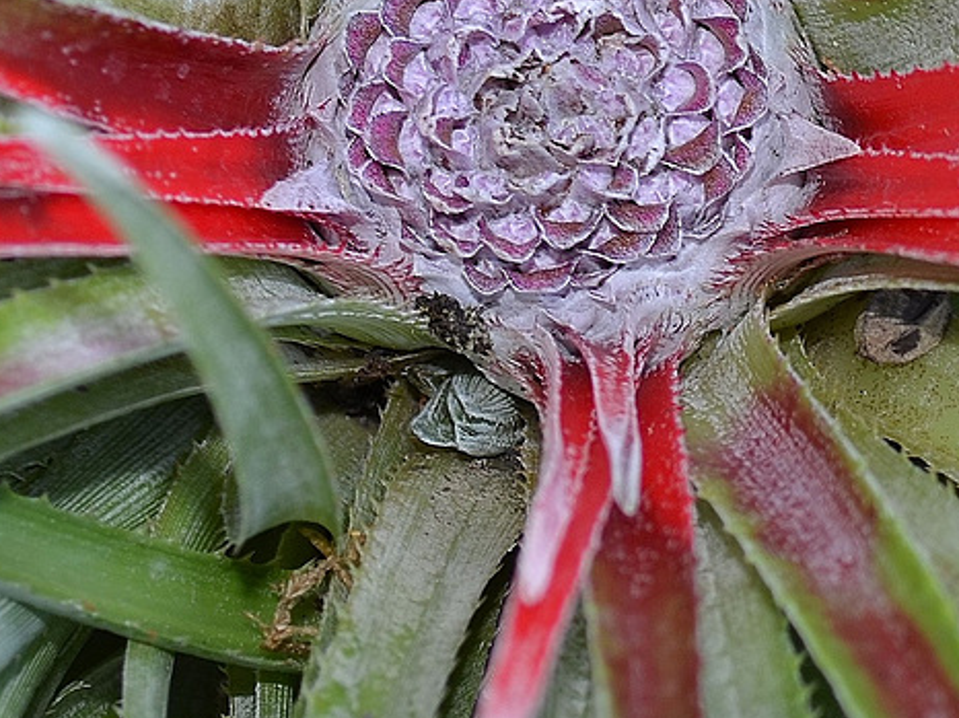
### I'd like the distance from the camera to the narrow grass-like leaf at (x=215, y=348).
26.2cm from the camera.

